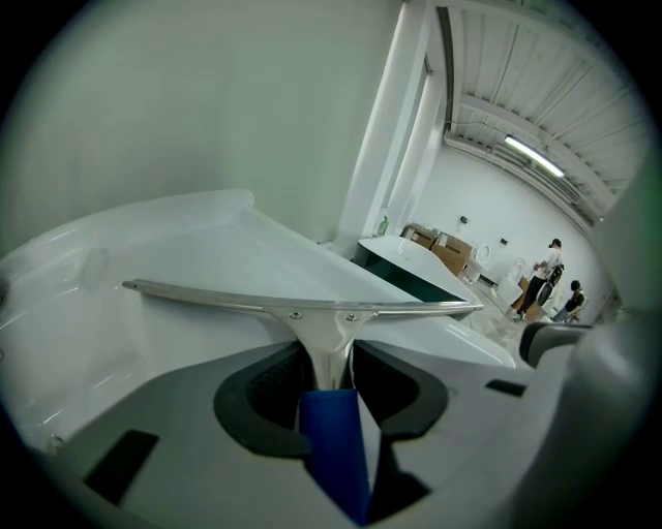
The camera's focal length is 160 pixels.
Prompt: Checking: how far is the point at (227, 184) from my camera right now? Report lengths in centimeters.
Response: 40.2 centimeters.

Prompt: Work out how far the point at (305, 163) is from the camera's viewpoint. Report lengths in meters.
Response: 0.608 meters.

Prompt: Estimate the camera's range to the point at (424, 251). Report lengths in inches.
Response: 60.5 inches.

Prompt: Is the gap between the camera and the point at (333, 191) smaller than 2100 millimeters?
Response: Yes.

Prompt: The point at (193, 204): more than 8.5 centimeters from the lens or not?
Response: Yes.

